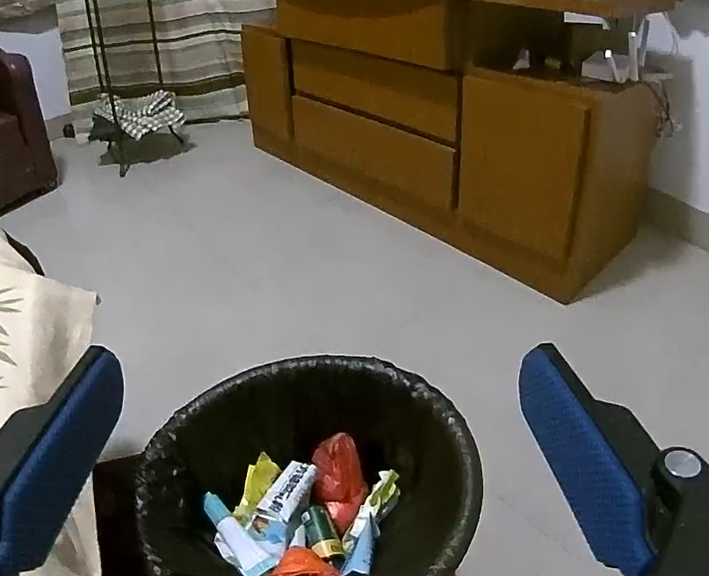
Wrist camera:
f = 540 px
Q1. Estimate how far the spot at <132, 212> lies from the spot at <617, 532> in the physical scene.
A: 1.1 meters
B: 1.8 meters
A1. B

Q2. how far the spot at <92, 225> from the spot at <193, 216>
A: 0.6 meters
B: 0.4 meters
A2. B

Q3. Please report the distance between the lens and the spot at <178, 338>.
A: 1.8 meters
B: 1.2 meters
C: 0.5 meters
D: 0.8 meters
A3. B

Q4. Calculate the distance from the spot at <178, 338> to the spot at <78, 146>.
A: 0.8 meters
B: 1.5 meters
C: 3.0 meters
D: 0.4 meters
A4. B

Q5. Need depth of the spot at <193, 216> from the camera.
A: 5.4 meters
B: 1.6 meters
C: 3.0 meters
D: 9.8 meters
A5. B

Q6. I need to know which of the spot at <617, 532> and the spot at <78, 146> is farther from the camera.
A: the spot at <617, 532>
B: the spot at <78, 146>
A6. B

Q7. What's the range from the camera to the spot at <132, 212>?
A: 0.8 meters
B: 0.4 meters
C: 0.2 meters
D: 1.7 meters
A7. D

